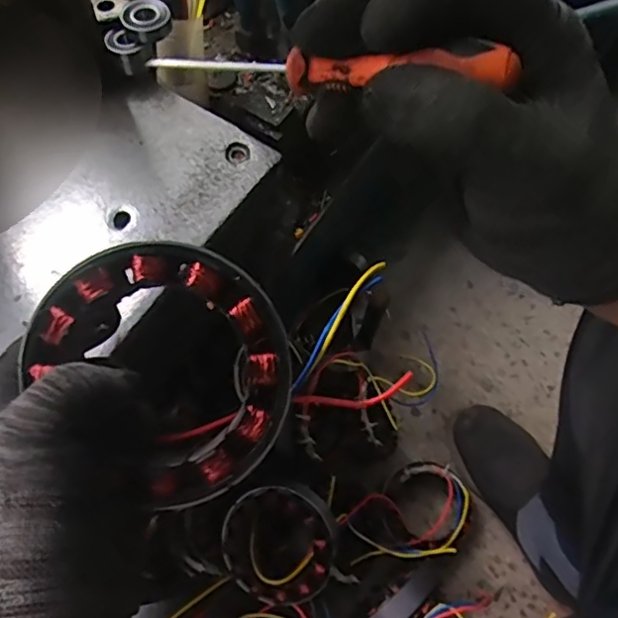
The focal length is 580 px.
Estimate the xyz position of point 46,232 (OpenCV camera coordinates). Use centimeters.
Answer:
(-19.0, -5.5, 41.7)

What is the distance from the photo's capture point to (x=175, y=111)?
18.51 inches

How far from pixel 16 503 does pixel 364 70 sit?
0.644 ft

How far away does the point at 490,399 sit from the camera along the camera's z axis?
0.860m

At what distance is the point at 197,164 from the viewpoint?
0.450 meters

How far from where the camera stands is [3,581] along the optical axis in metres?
0.196

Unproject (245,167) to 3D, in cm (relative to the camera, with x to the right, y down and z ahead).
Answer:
(-5.0, -11.0, 45.0)

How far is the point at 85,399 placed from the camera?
0.230m

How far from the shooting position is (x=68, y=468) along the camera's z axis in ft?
0.701

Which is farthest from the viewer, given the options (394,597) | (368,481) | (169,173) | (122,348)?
(368,481)

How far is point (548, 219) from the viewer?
0.652 feet

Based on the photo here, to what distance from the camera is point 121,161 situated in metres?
0.447

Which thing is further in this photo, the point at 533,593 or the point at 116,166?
the point at 533,593

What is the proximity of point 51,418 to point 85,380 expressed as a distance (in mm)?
21

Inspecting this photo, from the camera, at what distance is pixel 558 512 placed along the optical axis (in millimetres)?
649

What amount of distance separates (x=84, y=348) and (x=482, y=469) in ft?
2.069

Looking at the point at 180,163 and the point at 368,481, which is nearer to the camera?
the point at 180,163

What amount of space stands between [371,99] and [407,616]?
60.3cm

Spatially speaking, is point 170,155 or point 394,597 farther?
point 394,597

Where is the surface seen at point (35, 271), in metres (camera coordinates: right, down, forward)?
(-0.191, -0.026, 0.404)

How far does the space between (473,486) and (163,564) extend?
42.1 cm

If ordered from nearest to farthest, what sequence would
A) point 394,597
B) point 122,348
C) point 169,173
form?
point 122,348, point 169,173, point 394,597

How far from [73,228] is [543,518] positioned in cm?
59.7
